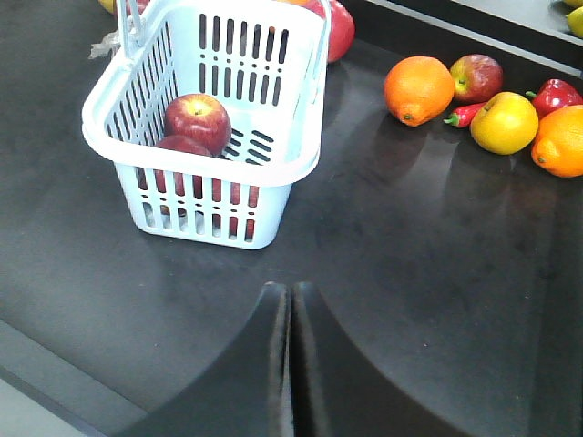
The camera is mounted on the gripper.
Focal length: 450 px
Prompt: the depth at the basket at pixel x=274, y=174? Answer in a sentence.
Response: The distance from the camera to the basket at pixel x=274, y=174 is 0.357m.

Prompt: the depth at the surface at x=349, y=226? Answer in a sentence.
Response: The distance from the camera to the surface at x=349, y=226 is 0.526m.

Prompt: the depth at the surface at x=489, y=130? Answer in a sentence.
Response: The distance from the camera to the surface at x=489, y=130 is 0.604m.

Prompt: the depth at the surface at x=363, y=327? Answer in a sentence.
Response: The distance from the camera to the surface at x=363, y=327 is 0.448m.

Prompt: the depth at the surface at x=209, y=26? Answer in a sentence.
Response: The distance from the camera to the surface at x=209, y=26 is 0.539m.

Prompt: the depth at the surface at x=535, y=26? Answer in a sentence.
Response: The distance from the camera to the surface at x=535, y=26 is 0.769m.

